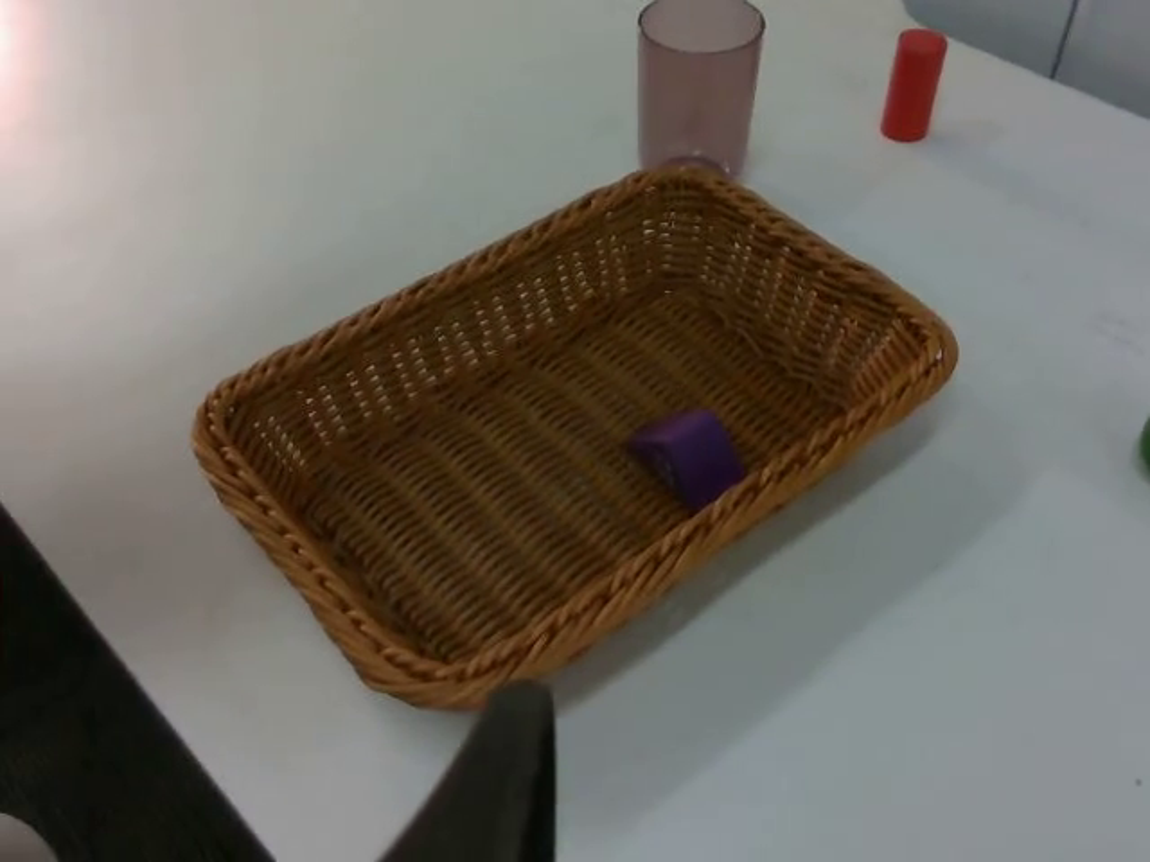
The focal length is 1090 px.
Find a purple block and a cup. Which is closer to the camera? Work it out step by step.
Purple block: pixel (689, 449), depth ~ 47.2 cm
Cup: pixel (701, 45), depth ~ 62.8 cm
Comparison: 47.2 < 62.8
Closer: purple block
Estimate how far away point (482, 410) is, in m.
0.535
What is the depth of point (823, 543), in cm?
48.4
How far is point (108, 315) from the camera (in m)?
0.598
